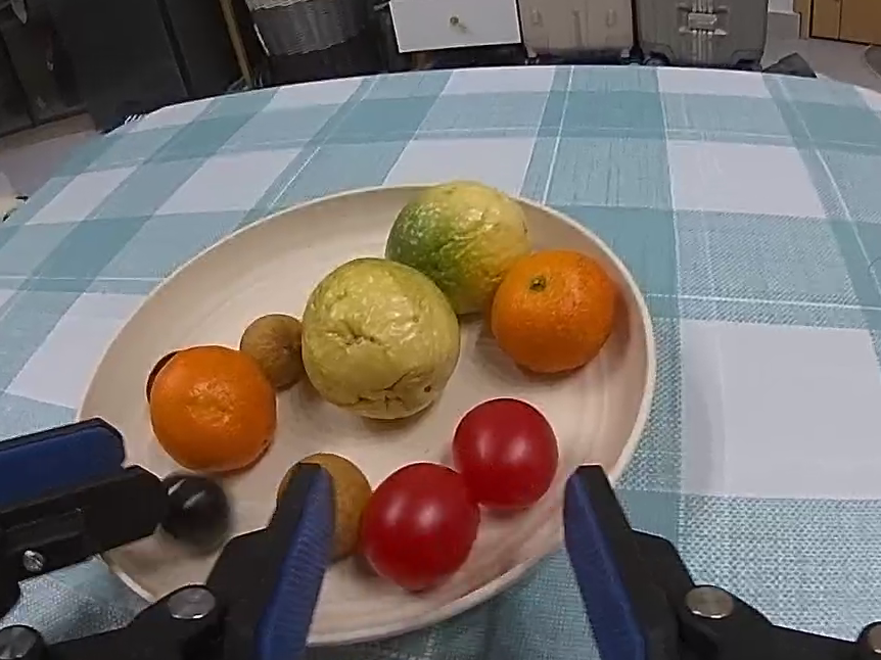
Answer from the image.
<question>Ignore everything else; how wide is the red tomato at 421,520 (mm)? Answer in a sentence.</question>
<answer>To fit around the red tomato at 421,520, the fingers should spread 27 millimetres.</answer>
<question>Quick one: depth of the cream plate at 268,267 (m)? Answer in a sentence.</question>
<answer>The distance between the lens and the cream plate at 268,267 is 0.266 metres.</answer>
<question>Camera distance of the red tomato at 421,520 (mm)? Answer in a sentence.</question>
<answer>The red tomato at 421,520 has a depth from the camera of 143 millimetres.</answer>
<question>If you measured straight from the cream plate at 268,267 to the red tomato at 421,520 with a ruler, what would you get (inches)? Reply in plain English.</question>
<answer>Straight-line distance, the cream plate at 268,267 to the red tomato at 421,520: 6.3 inches.</answer>
